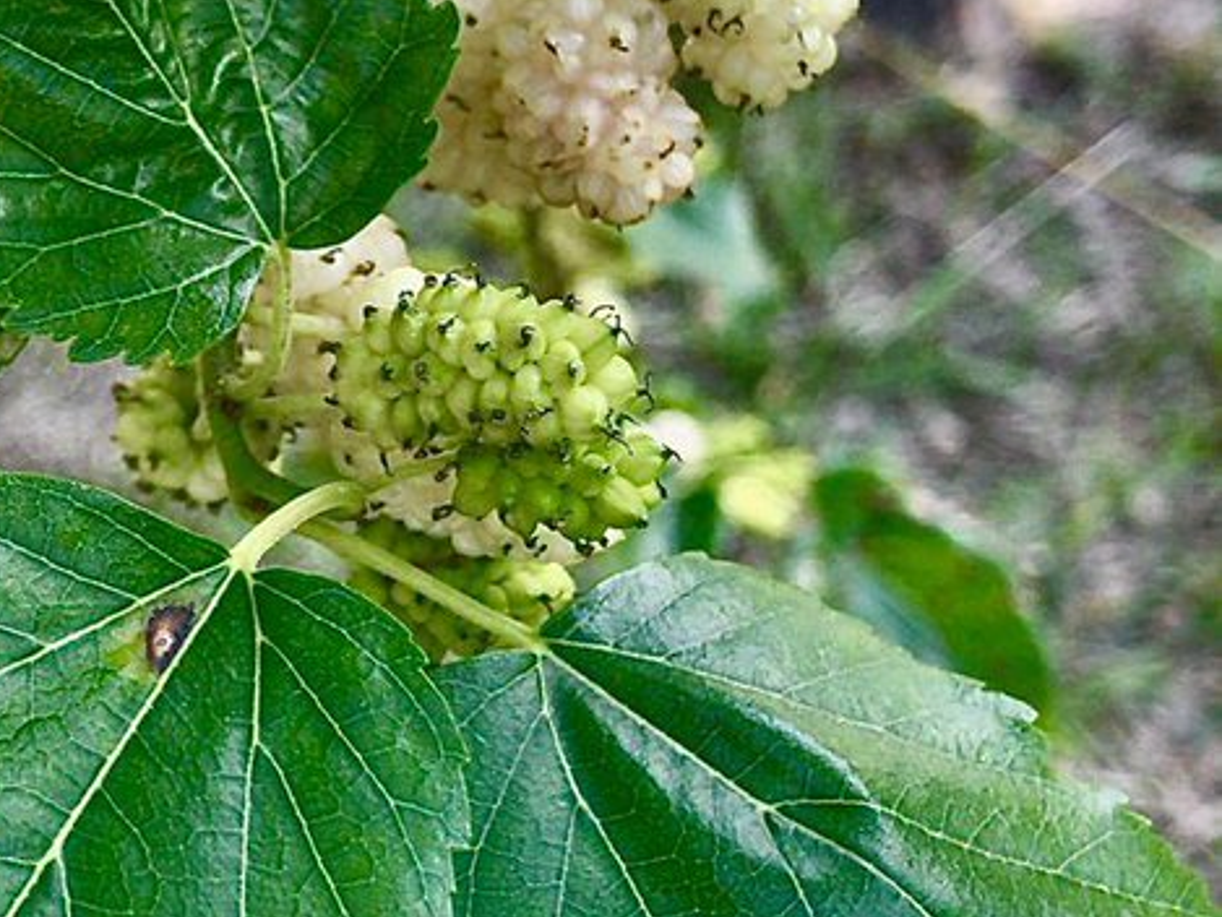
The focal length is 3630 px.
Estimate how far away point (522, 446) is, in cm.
22.8
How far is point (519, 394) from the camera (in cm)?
22.6
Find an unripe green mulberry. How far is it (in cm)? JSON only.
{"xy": [501, 405], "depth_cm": 22.6}
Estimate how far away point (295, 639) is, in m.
0.23
